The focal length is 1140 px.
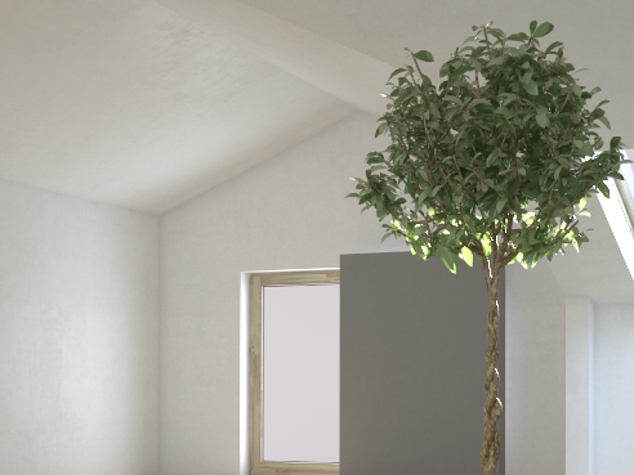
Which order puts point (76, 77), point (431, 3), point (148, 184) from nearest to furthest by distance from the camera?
1. point (431, 3)
2. point (76, 77)
3. point (148, 184)

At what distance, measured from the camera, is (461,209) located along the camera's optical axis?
3.24 meters

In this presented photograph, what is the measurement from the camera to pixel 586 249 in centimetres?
850

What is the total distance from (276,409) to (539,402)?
9.48 ft

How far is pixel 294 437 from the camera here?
11.6 m

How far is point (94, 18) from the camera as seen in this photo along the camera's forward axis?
27.8ft

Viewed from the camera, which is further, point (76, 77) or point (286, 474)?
point (286, 474)

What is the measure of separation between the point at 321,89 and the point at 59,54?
8.95ft

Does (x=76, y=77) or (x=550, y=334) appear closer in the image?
(x=76, y=77)

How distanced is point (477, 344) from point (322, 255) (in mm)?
1998

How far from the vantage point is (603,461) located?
9118mm

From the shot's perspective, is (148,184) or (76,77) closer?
(76,77)

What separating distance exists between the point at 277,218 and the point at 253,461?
2518 mm

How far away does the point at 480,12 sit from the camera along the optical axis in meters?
6.37

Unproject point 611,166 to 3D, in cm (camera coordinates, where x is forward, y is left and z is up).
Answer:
(311, -80, 20)

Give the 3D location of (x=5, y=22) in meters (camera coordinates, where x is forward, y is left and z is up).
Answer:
(8.19, 2.06, 1.41)

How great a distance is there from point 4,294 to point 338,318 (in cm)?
319

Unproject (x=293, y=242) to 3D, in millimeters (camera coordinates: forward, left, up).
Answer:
(11678, 233, -60)

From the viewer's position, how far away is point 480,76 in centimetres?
688

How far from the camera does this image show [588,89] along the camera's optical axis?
6.78 m

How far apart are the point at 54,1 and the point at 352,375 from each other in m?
4.44

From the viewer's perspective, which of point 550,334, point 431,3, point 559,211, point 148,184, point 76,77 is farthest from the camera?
point 148,184

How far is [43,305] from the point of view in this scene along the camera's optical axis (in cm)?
1073
